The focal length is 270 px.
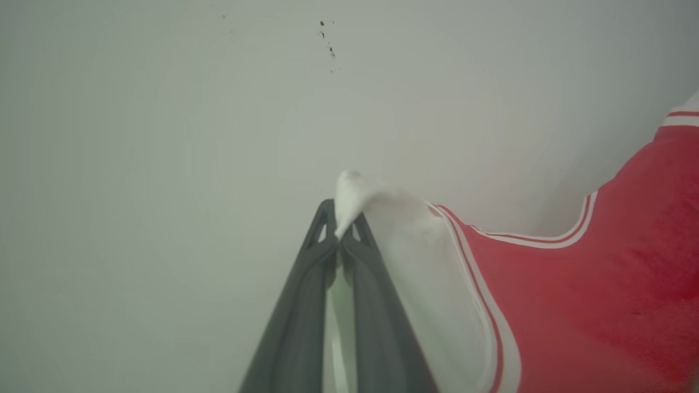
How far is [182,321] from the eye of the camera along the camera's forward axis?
1.139 feet

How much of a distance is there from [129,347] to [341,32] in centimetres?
48.1

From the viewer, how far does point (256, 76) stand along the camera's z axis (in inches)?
12.52

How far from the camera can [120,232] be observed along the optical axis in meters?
0.307

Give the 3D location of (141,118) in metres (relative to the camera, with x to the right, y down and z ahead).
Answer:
(-0.238, -0.081, 0.302)

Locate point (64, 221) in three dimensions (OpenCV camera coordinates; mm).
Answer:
(-306, 37, 275)

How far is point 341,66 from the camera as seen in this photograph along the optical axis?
334 millimetres

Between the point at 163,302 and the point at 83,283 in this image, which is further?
the point at 163,302

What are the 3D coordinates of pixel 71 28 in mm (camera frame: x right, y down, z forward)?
(-308, -179, 277)

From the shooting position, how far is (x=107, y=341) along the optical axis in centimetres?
31.7

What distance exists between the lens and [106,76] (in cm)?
28.7

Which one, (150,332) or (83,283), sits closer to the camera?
(83,283)

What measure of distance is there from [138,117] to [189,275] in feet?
0.670

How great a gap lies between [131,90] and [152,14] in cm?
8.9

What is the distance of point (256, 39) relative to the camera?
30.9 centimetres

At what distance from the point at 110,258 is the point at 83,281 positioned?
36mm

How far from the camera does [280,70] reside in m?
0.322

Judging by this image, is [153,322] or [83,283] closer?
[83,283]

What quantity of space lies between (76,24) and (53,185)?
0.181 metres

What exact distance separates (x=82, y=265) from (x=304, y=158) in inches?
11.08

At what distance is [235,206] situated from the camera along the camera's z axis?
1.138 feet
